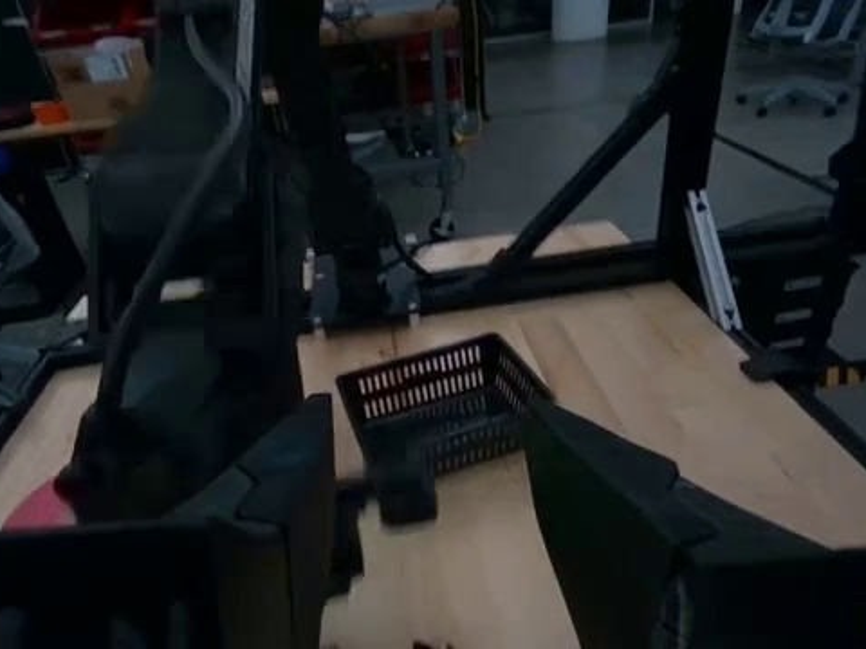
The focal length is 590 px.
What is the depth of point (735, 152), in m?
3.325
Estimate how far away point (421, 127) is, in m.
3.441
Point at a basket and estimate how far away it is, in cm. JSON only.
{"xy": [435, 404], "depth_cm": 54.0}
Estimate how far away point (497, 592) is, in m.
0.379
